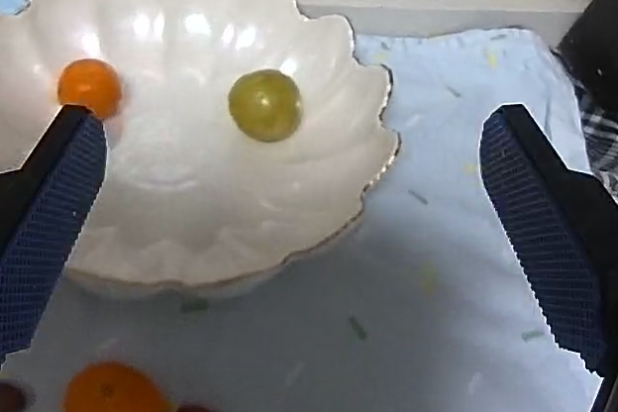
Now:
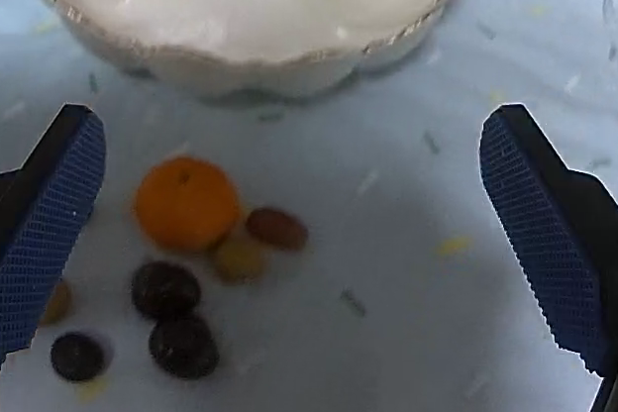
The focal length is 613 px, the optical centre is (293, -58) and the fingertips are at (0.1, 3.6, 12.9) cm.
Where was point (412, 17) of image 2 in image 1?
[336, 208]
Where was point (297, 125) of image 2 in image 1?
[221, 319]
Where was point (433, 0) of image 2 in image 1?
[359, 190]
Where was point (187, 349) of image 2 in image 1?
out of view
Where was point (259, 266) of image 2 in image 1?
out of view
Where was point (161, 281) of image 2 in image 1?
out of view
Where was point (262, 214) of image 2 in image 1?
out of view
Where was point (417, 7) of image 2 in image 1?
[342, 196]
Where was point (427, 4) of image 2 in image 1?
[351, 197]
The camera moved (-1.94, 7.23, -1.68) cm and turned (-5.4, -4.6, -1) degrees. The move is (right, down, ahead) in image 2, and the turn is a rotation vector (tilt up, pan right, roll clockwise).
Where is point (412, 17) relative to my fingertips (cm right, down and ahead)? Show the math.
Same point in image 1: (336, 208)
Lens distortion: too large to triangulate
Estimated depth ≈ 33.8 cm
Right of the camera ≈ 6.7 cm
Down from the camera ≈ 4.2 cm
From the fingertips = (right, down, depth) - fingertips = (6.7, 4.2, 33.8) - (0.1, 3.6, 12.9) = (6.6, 0.6, 20.9) cm
Is that point where the fingertips would close? no
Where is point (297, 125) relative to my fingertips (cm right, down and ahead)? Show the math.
Same point in image 1: (221, 319)
Lens distortion: too large to triangulate
Estimated depth ≈ 31.8 cm
Right of the camera ≈ 0.2 cm
Down from the camera ≈ 9.8 cm
From the fingertips = (right, down, depth) - fingertips = (0.2, 9.8, 31.8) - (0.1, 3.6, 12.9) = (0.1, 6.2, 18.9) cm
Is that point where the fingertips would close? no
